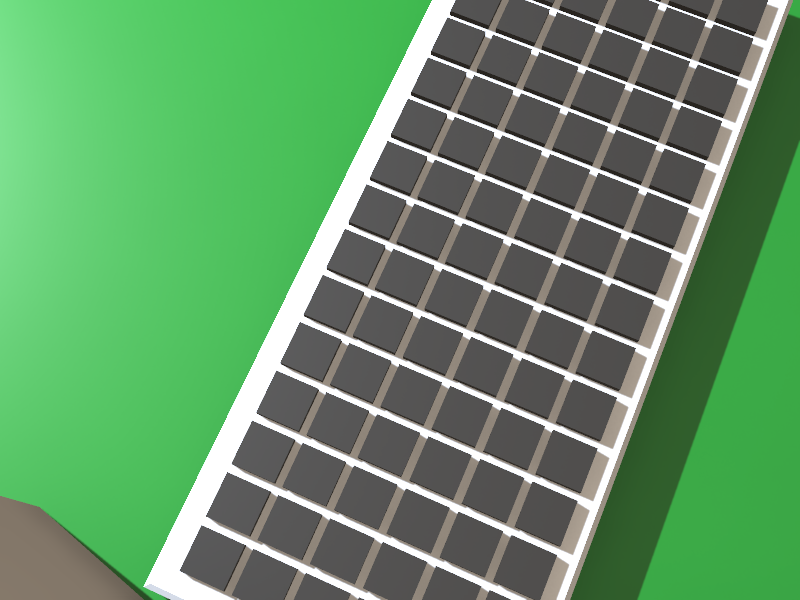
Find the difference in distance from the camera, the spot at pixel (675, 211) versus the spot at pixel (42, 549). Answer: 72 mm
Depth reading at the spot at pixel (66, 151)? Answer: 392 mm
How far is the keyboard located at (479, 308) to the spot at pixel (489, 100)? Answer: 81 mm
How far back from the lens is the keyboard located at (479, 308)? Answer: 358 mm
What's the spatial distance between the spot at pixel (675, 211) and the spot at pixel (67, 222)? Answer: 226 mm
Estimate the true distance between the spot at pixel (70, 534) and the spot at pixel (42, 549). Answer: 57 mm
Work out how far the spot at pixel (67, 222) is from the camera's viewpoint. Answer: 383 mm
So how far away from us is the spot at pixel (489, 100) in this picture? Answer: 379 mm
